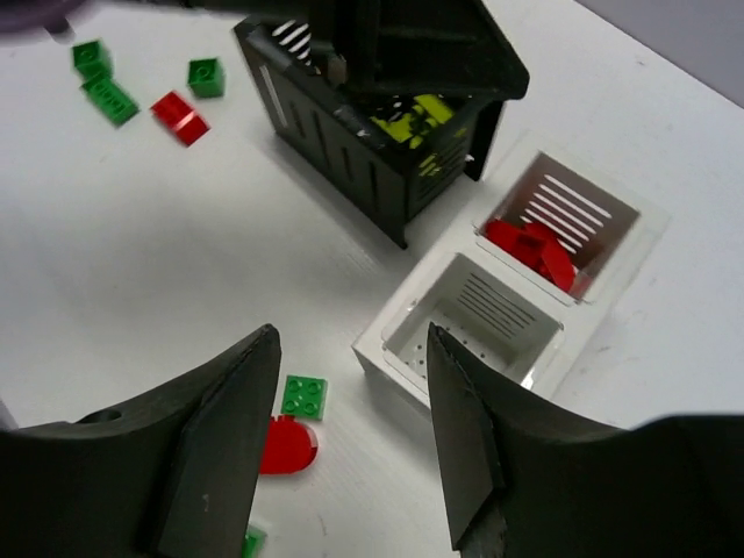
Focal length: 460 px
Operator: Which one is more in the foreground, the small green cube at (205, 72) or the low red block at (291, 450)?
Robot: The low red block.
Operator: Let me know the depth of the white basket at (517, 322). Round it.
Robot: 30 centimetres.
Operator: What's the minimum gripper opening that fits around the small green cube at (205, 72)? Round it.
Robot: 4 centimetres.
